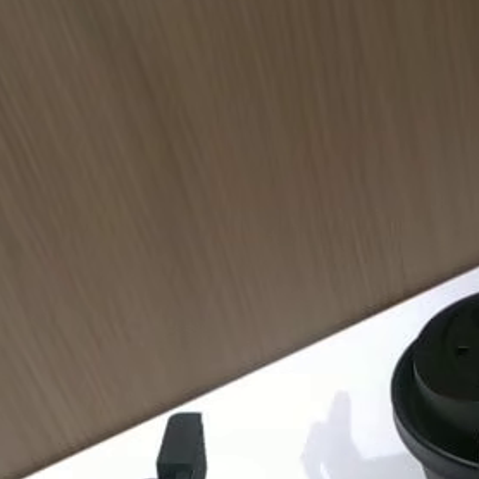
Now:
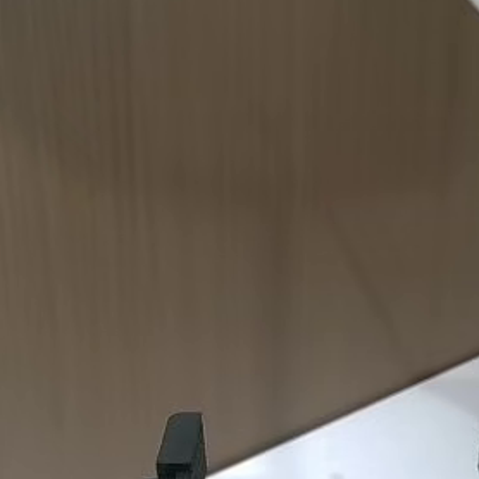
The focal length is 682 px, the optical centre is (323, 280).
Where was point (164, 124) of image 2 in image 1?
out of view
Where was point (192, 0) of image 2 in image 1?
out of view
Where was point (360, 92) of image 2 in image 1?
out of view
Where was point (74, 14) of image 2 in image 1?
out of view
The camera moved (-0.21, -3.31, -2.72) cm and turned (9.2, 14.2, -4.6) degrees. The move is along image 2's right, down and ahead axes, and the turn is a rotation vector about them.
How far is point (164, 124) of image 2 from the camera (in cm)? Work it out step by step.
In image 1: out of view, so can't triangulate
Estimated depth ≈ 36.6 cm
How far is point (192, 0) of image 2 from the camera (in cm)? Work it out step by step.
In image 1: out of view, so can't triangulate
Estimated depth ≈ 36.2 cm
